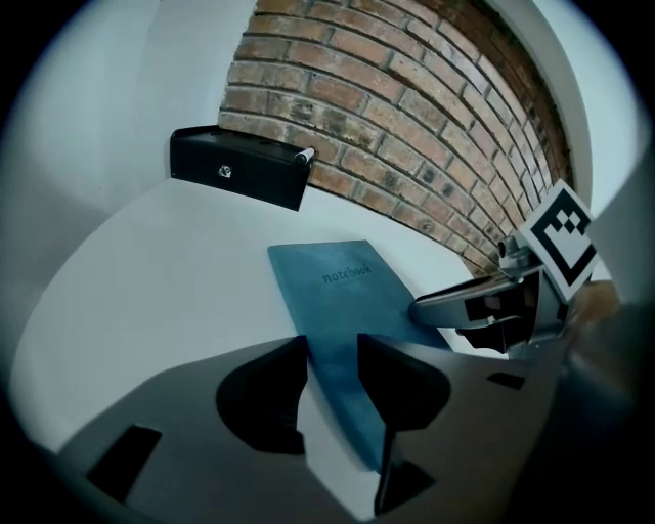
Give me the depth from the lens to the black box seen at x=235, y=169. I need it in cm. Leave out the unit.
18.6
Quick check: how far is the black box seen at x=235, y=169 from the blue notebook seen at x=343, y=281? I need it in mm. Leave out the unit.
219
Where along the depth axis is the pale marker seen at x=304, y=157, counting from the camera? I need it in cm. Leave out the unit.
17.9
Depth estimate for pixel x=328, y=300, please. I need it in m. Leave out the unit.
0.131
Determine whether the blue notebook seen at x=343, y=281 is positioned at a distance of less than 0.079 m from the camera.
No
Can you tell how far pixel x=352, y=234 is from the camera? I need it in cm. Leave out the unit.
25.5
